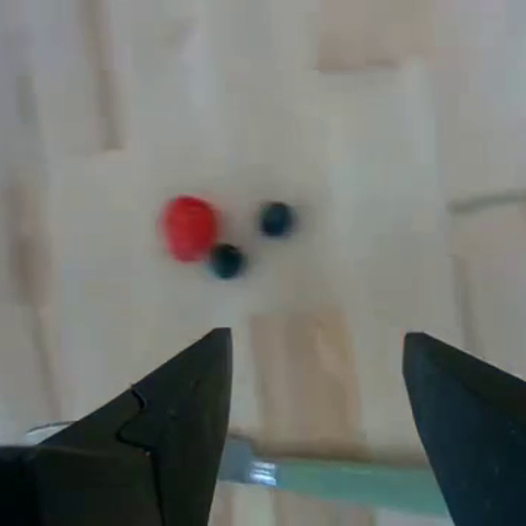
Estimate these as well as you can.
* **the red berry at (189, 219) breadth (inches):** 1
* **depth reading for the red berry at (189, 219) (inches):** 7
